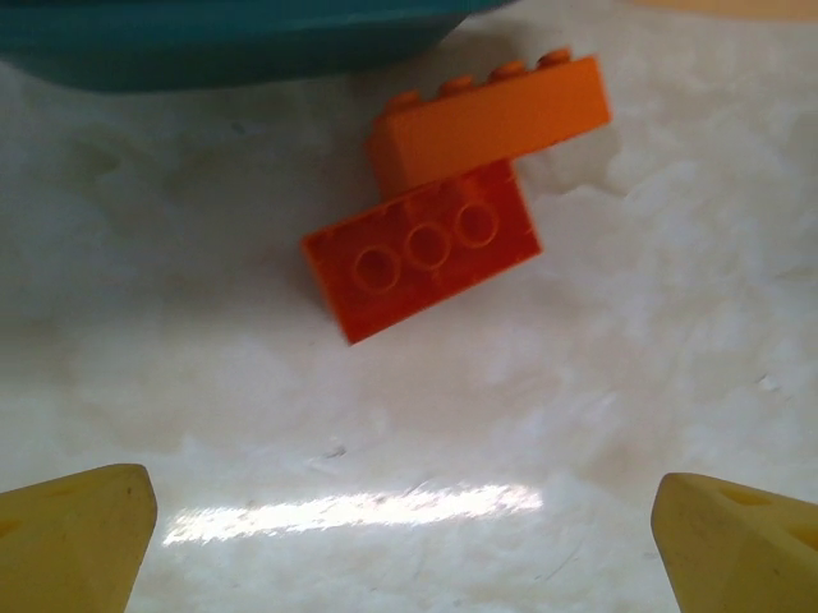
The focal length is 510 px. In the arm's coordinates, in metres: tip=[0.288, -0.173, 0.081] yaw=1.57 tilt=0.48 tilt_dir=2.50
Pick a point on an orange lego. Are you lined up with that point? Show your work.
Orange lego: at (524, 111)
Going straight down, the gripper lands at: (338, 403)
Error right in the picture ≈ 0.044 m
Error up in the picture ≈ 0.084 m
Picture right, in the arm's axes = (cos(yaw), sin(yaw)) = (cos(1.57), sin(1.57)) = (0.001, 1.000)
Picture up, in the arm's axes = (-sin(yaw), cos(yaw)) = (-1.000, 0.001)
Move = error right × picture right + error up × picture up = 0.044 × (0.001, 1.000) + 0.084 × (-1.000, 0.001) = (-0.084, 0.044) m
Target = tip + move = (0.288, -0.173) + (-0.084, 0.044) = (0.204, -0.129) m
Length of the move = √((-0.084)² + 0.044²) = 0.095 m
Lined up (within 0.02 m)? 0.095 ≥ 0.02, so no
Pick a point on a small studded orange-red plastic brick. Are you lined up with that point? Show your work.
Small studded orange-red plastic brick: at (393, 261)
Going straight down, the gripper lands at: (338, 403)
Error right in the picture ≈ 0.011 m
Error up in the picture ≈ 0.044 m
Picture right, in the arm's axes = (cos(yaw), sin(yaw)) = (cos(1.57), sin(1.57)) = (0.001, 1.000)
Picture up, in the arm's axes = (-sin(yaw), cos(yaw)) = (-1.000, 0.001)
Move = error right × picture right + error up × picture up = 0.011 × (0.001, 1.000) + 0.044 × (-1.000, 0.001) = (-0.044, 0.011) m
Target = tip + move = (0.288, -0.173) + (-0.044, 0.011) = (0.244, -0.162) m
Length of the move = √((-0.044)² + 0.011²) = 0.045 m
Lined up (within 0.02 m)? 0.045 ≥ 0.02, so no
